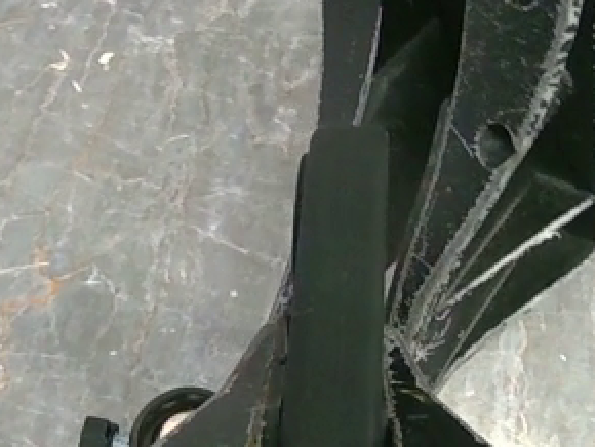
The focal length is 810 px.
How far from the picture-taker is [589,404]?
373 mm

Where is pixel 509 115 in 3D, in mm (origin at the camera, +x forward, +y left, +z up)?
(153, -41, 21)

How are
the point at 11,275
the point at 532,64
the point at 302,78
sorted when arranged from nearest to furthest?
the point at 532,64 < the point at 11,275 < the point at 302,78

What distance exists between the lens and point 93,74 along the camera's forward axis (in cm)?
44.4

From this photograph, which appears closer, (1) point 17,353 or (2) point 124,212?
(1) point 17,353

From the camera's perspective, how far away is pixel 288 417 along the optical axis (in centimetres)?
9.3

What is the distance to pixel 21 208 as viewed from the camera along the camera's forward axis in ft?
1.346

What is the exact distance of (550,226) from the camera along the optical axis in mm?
191

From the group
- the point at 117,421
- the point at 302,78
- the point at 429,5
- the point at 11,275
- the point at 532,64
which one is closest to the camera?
the point at 532,64

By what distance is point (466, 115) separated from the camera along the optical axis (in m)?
0.159

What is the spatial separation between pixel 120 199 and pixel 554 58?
0.303 metres

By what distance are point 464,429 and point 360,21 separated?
0.333 ft

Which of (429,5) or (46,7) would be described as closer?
(429,5)

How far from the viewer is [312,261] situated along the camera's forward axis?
0.104 meters

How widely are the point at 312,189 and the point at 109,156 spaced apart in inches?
12.95

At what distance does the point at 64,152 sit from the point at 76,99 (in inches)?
1.29

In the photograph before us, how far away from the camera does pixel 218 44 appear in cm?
45.4

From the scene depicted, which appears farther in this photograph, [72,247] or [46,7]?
[46,7]

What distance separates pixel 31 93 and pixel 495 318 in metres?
0.320

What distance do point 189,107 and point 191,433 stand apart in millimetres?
356

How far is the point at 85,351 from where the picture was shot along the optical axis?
1.246 ft

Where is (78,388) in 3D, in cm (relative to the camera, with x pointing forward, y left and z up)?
(37.3, 10.0, -7.6)

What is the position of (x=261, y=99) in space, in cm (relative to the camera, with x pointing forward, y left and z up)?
(44.0, 1.9, 6.7)
